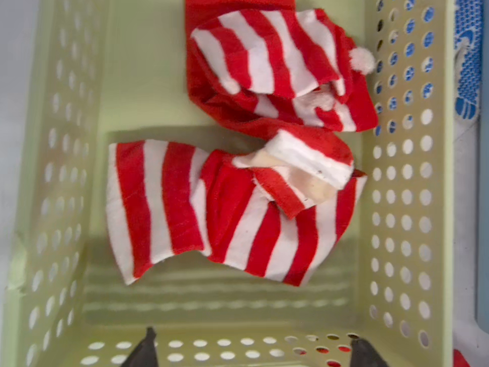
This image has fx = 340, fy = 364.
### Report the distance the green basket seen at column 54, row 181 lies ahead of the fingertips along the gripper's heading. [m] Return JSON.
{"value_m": 0.077}

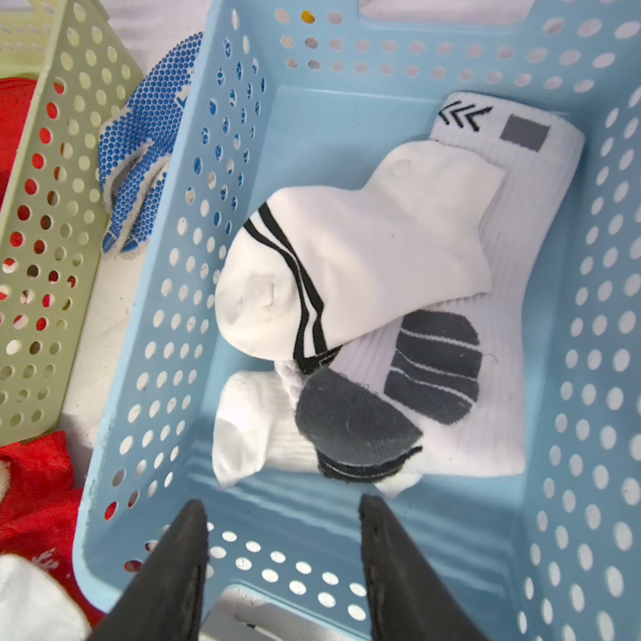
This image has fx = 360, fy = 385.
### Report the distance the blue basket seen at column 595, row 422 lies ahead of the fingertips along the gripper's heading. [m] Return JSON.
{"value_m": 0.056}

